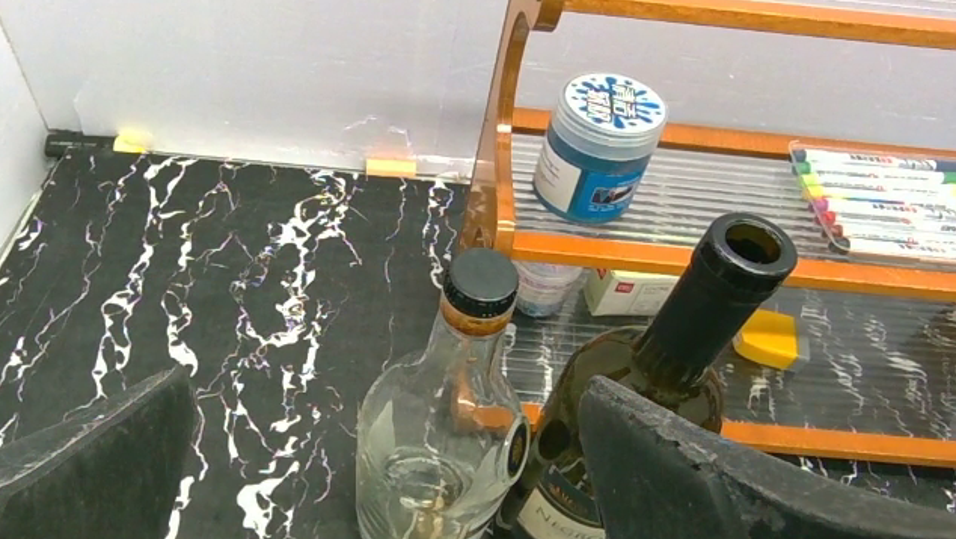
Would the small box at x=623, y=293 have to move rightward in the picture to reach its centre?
no
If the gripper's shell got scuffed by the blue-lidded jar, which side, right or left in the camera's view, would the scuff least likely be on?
left
